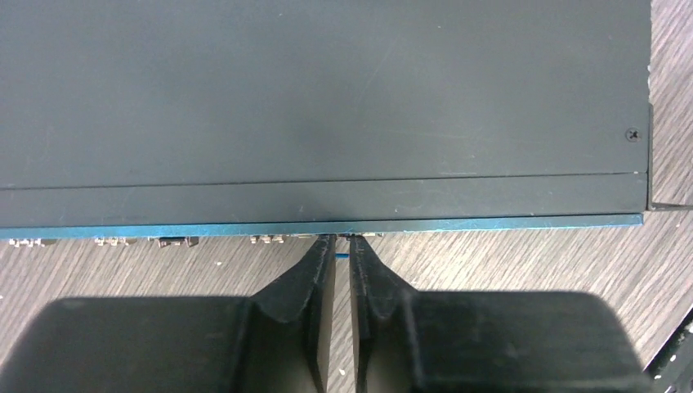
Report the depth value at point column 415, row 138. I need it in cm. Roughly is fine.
Around 13 cm.
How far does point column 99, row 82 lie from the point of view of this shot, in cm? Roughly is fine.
Around 14 cm.
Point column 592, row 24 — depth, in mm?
Around 130 mm.
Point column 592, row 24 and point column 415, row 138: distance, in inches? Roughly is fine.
Around 3 in.
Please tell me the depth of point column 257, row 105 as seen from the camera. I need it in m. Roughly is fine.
Around 0.14 m.
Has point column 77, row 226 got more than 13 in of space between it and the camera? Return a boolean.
False
